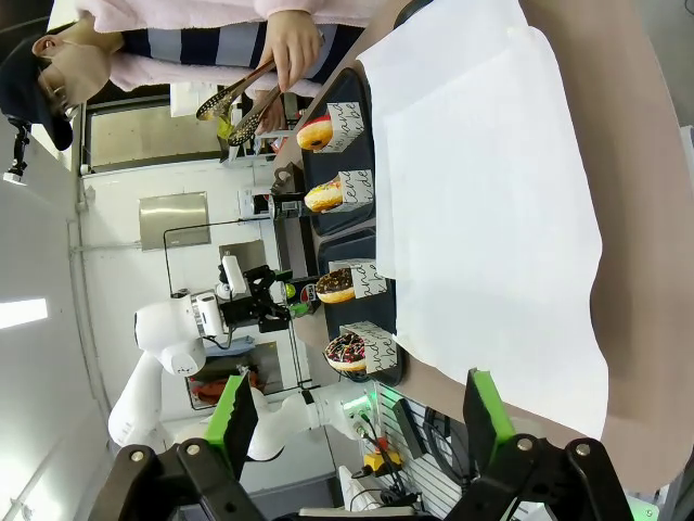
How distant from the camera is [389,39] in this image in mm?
449

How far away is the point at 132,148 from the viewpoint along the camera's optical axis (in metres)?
2.977

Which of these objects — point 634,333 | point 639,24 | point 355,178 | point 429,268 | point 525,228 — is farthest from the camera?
point 355,178

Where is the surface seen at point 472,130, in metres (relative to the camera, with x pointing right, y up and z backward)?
(0.130, 0.141, -0.361)

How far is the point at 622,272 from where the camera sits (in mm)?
257

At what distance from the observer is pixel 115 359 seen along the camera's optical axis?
9.466ft

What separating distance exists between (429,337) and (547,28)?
38.4cm

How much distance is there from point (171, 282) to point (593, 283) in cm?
314.1

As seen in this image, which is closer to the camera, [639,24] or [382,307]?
[639,24]

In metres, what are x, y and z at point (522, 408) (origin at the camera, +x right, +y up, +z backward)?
(0.183, -0.137, -0.357)

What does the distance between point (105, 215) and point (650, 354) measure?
3.392 metres

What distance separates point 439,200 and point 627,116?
0.758ft

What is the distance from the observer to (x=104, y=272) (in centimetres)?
283.1

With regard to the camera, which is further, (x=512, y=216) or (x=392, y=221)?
(x=392, y=221)

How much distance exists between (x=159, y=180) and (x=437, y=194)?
3.010 meters

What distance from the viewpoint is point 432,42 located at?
0.383 m

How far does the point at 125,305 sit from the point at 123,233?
0.582m

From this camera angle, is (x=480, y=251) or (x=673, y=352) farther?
(x=480, y=251)

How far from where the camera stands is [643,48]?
19.0cm

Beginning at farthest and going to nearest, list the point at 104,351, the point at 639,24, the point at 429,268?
the point at 104,351
the point at 429,268
the point at 639,24

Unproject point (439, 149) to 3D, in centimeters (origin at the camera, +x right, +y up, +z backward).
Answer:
(10.9, 13.6, -41.3)

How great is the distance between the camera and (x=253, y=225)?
315.6cm

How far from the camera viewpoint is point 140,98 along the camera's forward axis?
2.942m
